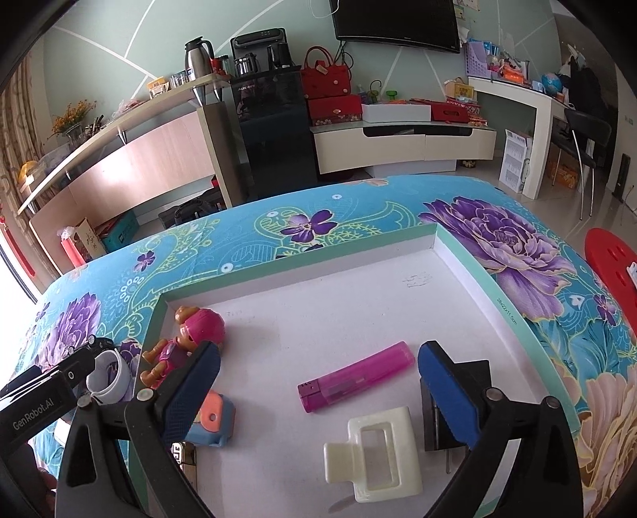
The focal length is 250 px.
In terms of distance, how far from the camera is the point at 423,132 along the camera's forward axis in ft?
3.738

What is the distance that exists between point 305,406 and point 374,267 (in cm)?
14.2

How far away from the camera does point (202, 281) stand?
0.211 metres

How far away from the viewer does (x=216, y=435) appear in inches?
4.68

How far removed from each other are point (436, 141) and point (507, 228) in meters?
1.271

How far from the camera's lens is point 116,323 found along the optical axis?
0.222 metres

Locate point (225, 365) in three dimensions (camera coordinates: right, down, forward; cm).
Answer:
(-7.3, 7.3, 17.6)

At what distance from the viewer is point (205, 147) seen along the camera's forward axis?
43.37 inches

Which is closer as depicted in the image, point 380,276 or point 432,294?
point 432,294

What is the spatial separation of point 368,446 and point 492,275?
0.193m

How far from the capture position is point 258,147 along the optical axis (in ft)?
3.385

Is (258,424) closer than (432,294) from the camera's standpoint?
Yes

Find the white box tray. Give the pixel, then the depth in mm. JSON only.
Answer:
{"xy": [299, 255], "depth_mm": 216}

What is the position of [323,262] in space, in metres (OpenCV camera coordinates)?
(0.005, -0.010, 0.224)

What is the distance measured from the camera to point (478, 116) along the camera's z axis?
120.7 cm

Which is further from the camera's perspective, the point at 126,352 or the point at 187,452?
the point at 126,352

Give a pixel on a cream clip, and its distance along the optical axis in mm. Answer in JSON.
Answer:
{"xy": [374, 454], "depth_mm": 114}

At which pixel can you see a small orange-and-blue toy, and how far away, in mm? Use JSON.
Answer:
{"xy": [212, 418], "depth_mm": 125}

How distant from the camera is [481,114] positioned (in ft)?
4.253

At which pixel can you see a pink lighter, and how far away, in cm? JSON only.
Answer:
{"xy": [354, 377], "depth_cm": 14.6}

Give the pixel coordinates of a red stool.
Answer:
(613, 259)

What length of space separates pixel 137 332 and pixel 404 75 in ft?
6.106
